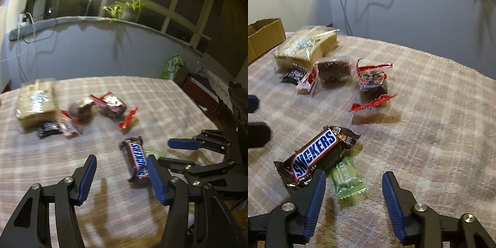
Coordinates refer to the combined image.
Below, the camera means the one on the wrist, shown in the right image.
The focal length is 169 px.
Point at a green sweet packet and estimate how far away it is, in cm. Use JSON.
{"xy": [348, 181], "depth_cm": 13.6}
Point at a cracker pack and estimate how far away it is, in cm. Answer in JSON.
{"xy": [307, 47], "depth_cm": 24.6}
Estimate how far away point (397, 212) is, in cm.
7.8
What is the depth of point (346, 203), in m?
0.14
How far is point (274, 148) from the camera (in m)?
0.17
